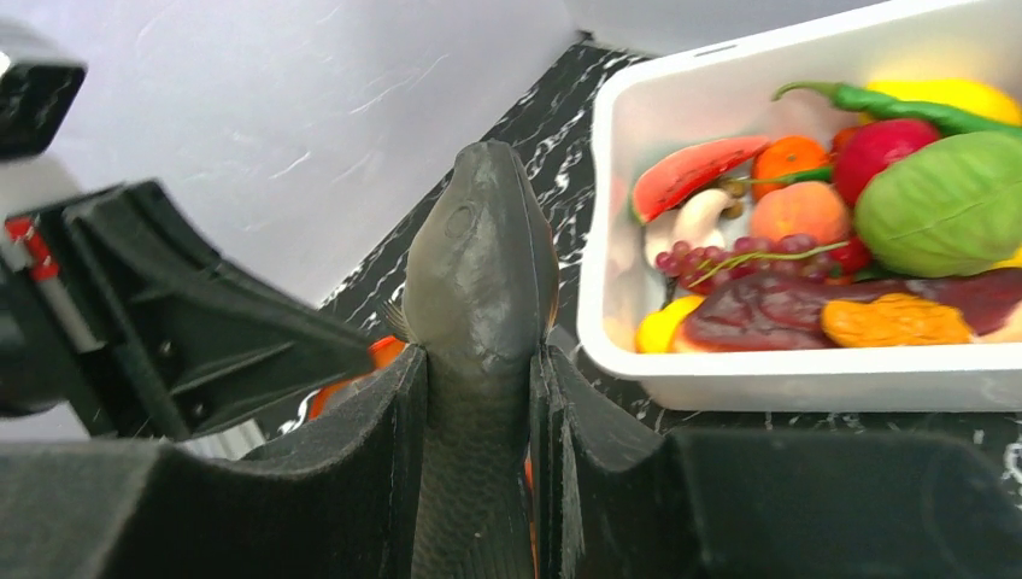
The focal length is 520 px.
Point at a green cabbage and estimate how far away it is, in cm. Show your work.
Position in the image: (938, 208)
Opposite edges: (938, 141), (938, 276)
Span in pixels = 276 - 141 = 135 px
Physical span ≈ 8.6 cm
Depth = focal length · physical span / span in pixels = 520 · 8.6 / 135 = 33.1 cm
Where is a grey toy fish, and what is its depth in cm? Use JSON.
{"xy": [474, 316], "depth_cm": 13.2}
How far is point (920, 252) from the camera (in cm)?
33.1
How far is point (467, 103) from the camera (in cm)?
77.0
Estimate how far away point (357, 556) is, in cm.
7.3
